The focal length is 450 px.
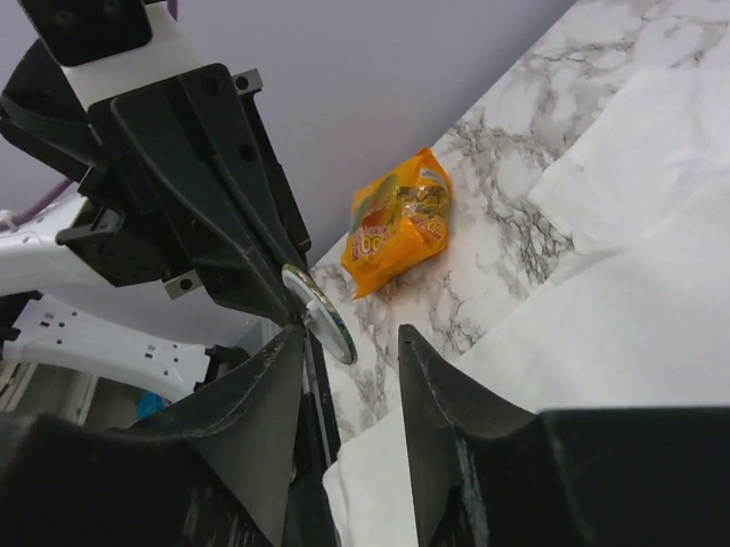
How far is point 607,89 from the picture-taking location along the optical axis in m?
0.498

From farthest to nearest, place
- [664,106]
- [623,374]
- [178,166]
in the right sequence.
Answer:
1. [664,106]
2. [623,374]
3. [178,166]

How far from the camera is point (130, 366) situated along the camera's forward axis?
0.484 m

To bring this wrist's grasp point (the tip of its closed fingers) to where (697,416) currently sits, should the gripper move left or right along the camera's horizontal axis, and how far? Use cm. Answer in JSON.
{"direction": "right", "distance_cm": 3.1}

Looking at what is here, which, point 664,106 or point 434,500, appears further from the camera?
point 664,106

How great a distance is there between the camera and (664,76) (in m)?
0.449

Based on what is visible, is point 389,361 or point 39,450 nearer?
point 39,450

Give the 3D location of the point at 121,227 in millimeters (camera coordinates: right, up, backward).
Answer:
(-159, 31, -287)

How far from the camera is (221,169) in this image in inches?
7.42

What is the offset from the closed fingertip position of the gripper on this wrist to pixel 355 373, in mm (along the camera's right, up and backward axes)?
(-10, -104, -422)

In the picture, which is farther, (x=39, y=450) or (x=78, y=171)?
(x=78, y=171)

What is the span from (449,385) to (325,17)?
2.080 ft

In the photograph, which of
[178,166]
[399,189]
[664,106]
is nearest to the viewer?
[178,166]

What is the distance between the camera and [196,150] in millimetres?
189

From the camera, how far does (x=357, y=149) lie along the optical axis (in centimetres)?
71.7

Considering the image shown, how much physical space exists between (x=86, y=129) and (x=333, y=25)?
0.463 meters

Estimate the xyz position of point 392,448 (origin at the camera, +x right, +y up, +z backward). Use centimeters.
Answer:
(2.6, -17.9, -46.4)

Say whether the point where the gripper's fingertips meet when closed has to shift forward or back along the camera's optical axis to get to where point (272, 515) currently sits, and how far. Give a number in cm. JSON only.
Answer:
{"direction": "back", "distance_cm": 5.1}

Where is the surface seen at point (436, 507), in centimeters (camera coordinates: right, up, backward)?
(1.0, -3.5, -6.7)

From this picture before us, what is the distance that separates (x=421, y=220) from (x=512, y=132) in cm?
17.1

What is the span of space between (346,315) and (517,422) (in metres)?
0.586

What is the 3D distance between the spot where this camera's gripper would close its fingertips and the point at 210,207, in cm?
8.1

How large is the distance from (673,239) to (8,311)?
609 mm

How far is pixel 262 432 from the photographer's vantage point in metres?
0.090

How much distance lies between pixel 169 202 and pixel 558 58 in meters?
0.577

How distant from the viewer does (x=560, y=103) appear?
0.542m

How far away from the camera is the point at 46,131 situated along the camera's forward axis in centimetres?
24.3
